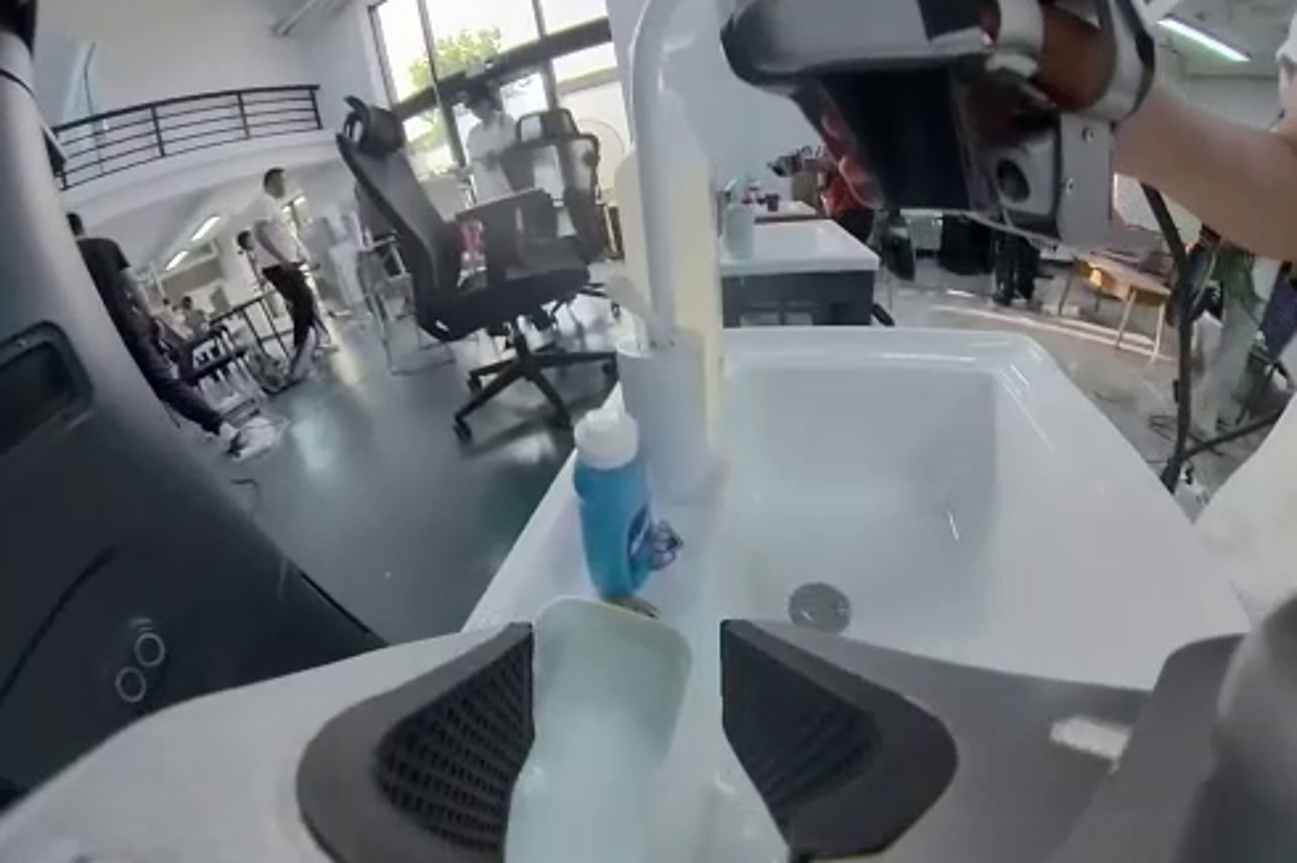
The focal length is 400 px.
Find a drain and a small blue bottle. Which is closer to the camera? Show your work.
Drain: at (819, 607), depth ≈ 33.9 cm
Small blue bottle: at (607, 504), depth ≈ 17.9 cm
Comparison: 17.9 < 33.9
Answer: small blue bottle
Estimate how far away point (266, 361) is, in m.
2.322
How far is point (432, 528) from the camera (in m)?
1.051
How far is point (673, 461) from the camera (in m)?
0.255
